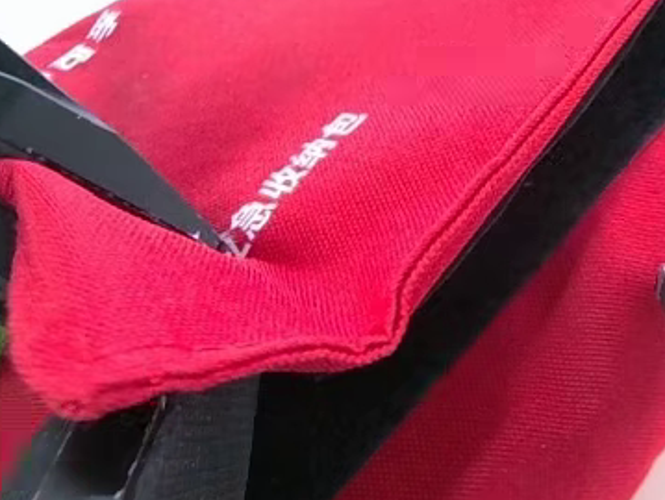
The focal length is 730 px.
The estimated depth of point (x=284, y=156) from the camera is 10.7 cm.
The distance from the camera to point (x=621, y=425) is 10.2 cm.
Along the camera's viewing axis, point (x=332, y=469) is 9.8 cm out.
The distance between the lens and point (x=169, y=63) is 15.1 cm.
